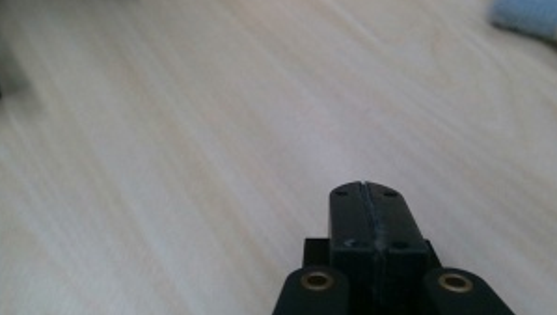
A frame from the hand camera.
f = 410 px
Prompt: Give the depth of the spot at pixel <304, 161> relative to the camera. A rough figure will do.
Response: around 0.15 metres

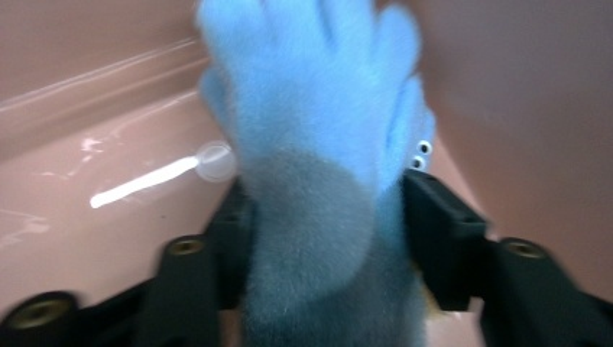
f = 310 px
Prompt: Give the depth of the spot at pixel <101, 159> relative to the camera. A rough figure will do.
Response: around 0.12 metres

